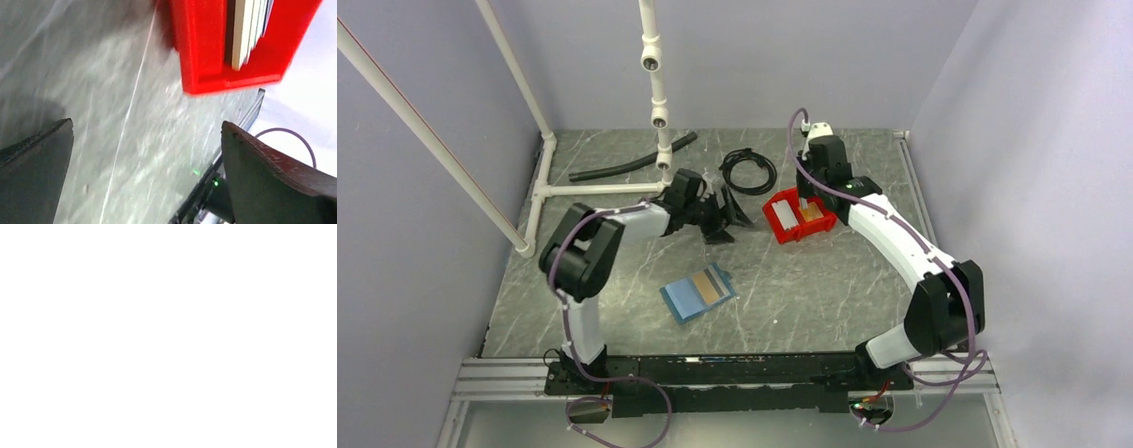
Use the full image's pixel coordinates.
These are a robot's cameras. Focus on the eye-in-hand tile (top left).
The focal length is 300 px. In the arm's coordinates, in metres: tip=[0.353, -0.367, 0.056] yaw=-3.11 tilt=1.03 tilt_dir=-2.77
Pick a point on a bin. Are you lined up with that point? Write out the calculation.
Bin: pixel (191, 5)
Spot straight below the gripper: (89, 101)
Gap right in the image ≈ 0.044 m
Gap up in the image ≈ 0.049 m
Image right, in the arm's axes = (cos(yaw), sin(yaw)) = (cos(-3.11), sin(-3.11)) = (-1.000, -0.032)
Image up, in the arm's axes = (-sin(yaw), cos(yaw)) = (0.032, -1.000)
Move = gap right × image right + gap up × image up = 0.044 × (-1.000, -0.032) + 0.049 × (0.032, -1.000) = (-0.042, -0.050) m
Target = tip + move = (0.353, -0.367) + (-0.042, -0.050) = (0.311, -0.417) m
Length of the move = √((-0.042)² + (-0.050)²) = 0.065 m
Lined up (within 0.02 m)? 0.065 ≥ 0.02, so no
